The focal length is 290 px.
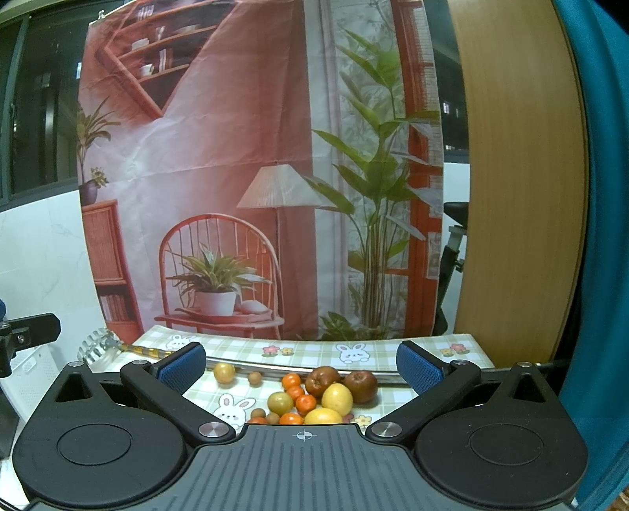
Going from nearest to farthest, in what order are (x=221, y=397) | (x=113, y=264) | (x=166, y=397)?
(x=166, y=397) < (x=221, y=397) < (x=113, y=264)

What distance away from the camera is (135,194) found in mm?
838

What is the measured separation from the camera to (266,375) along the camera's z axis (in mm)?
605

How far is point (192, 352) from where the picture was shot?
0.382 ft

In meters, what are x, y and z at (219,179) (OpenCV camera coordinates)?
(-0.244, -0.284, 0.815)

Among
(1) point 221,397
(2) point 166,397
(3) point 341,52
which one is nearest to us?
(2) point 166,397

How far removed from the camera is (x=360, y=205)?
2.690 ft

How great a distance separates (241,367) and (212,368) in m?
0.081

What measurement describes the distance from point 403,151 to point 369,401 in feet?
2.177

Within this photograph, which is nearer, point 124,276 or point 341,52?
point 341,52

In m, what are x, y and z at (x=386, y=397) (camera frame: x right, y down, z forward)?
(0.163, 0.236, 0.522)

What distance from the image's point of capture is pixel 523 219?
51.1 cm

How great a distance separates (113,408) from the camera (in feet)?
0.185

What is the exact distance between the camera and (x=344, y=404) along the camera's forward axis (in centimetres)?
46.6

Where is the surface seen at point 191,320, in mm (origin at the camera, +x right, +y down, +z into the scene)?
(-386, 155, 974)

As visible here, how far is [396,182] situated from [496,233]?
1.067 ft

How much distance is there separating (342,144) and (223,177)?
1.165 feet

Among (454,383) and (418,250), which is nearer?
(454,383)

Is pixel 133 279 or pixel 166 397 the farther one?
pixel 133 279

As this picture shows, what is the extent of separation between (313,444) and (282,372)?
56.9 centimetres

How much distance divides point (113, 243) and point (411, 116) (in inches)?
41.75

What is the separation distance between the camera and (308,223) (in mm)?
846

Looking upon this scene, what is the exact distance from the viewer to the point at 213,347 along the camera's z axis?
0.735m
